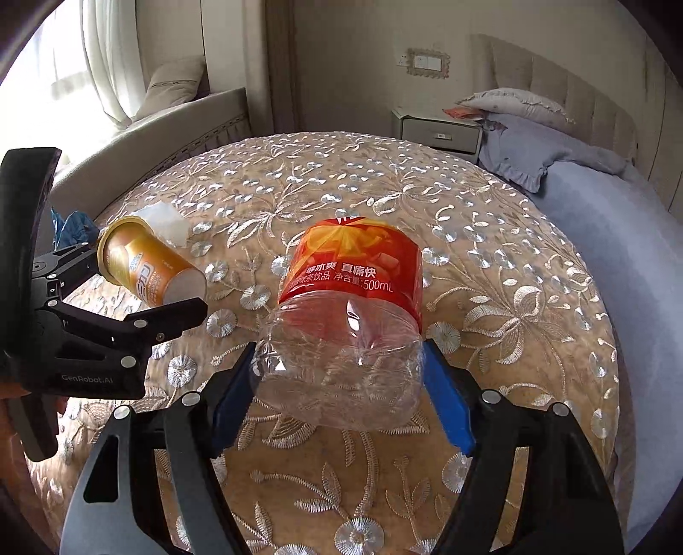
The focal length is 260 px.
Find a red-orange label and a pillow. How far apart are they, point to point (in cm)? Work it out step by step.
Red-orange label: pixel (363, 257), depth: about 11.6 cm
Pillow: pixel (174, 83), depth: about 82.9 cm
Gap in the image plane: about 128.9 cm
Depth gap = 82.9 - 11.6 = 71.3 cm
Distance = sqrt(gap in the image plane^2 + depth gap^2) = sqrt(128.9^2 + 71.3^2) = 147.3 cm
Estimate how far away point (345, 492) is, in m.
0.099
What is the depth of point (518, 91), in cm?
84.5
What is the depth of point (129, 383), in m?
0.073
